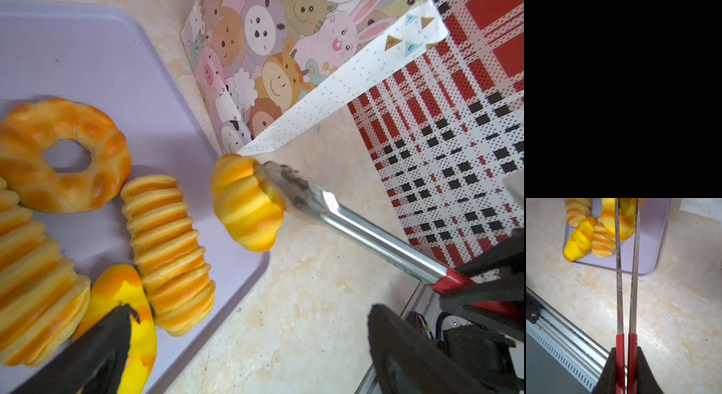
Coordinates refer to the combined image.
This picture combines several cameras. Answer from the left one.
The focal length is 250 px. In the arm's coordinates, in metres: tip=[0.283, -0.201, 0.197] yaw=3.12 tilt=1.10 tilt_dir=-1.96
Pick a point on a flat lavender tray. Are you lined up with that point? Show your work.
Flat lavender tray: pixel (6, 55)
Spot straight below the gripper: (140, 326)
Error right in the image ≈ -0.162 m
Error up in the image ≈ 0.215 m
Image right, in the arm's axes = (cos(yaw), sin(yaw)) = (cos(3.12), sin(3.12)) = (-1.000, 0.022)
Image up, in the arm's axes = (-sin(yaw), cos(yaw)) = (-0.022, -1.000)
Move = error right × image right + error up × image up = -0.162 × (-1.000, 0.022) + 0.215 × (-0.022, -1.000) = (0.157, -0.219) m
Target = tip + move = (0.283, -0.201) + (0.157, -0.219) = (0.440, -0.420) m
Length of the move = √(0.157² + (-0.219)²) = 0.269 m
Lined up (within 0.02 m)? 0.269 ≥ 0.02, so no
